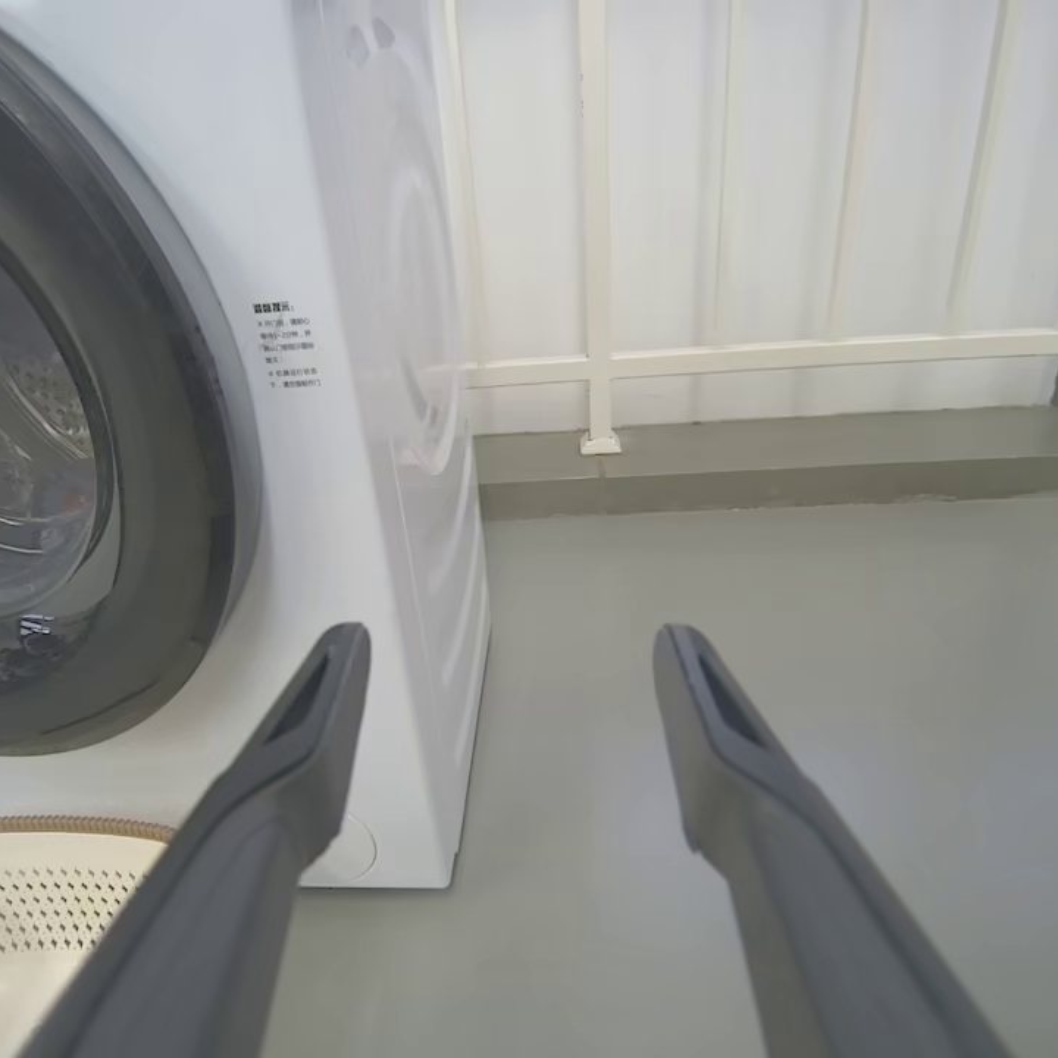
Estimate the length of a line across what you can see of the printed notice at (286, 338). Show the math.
Physical span ≈ 4.5 cm
Endpoints: (281, 302), (294, 389)
Apparent span = √((294 - 281)² + (389 - 302)²) = 88 px
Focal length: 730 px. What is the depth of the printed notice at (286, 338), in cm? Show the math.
Depth = focal length × physical span / apparent span = 730 × 4.5 / 88 = 37.3 cm
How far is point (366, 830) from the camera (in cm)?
54.9
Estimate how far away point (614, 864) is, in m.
0.616
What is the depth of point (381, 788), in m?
0.529
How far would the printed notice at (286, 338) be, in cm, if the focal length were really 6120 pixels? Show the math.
Depth = focal length × physical span / apparent span = 6120 × 4.5 / 88 = 313.0 cm
